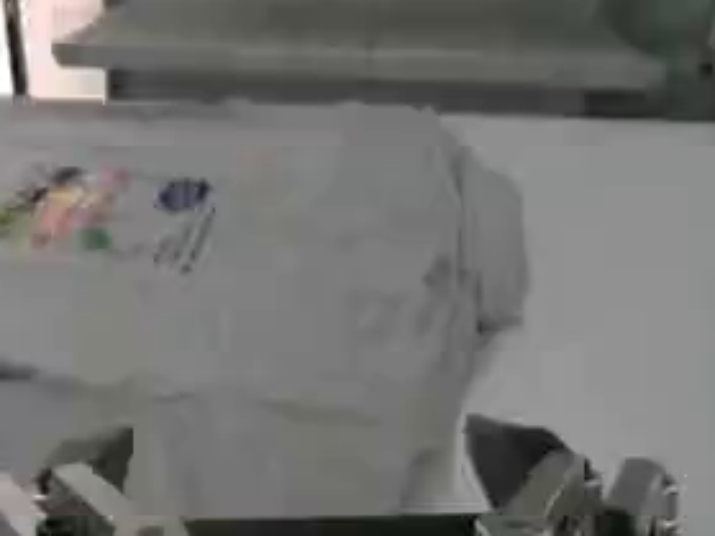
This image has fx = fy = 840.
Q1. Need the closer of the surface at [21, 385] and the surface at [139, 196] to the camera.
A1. surface at [21, 385]

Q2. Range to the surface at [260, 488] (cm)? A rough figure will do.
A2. 29

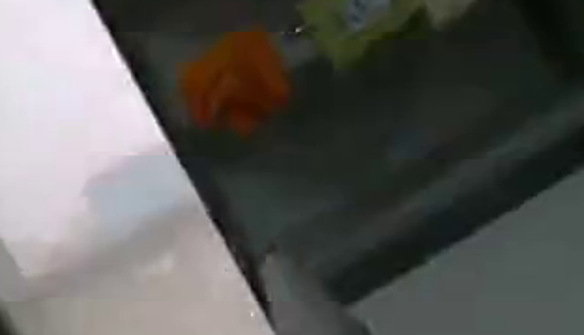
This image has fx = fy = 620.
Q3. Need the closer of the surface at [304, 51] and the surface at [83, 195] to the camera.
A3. surface at [304, 51]

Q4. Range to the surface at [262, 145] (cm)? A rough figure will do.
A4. 147

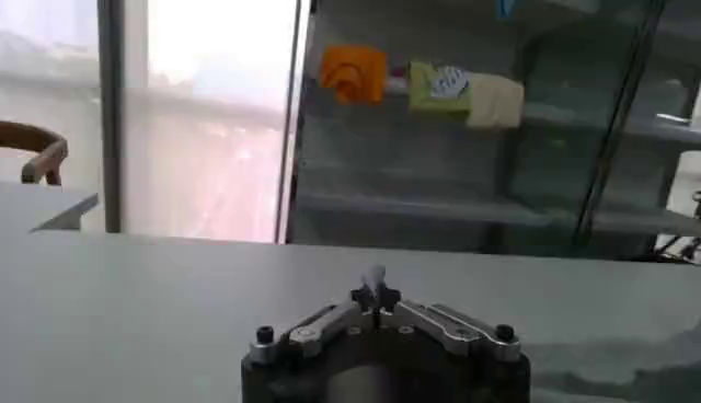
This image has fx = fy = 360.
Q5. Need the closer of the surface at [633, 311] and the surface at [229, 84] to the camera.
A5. surface at [633, 311]

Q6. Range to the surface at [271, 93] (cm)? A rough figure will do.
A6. 150

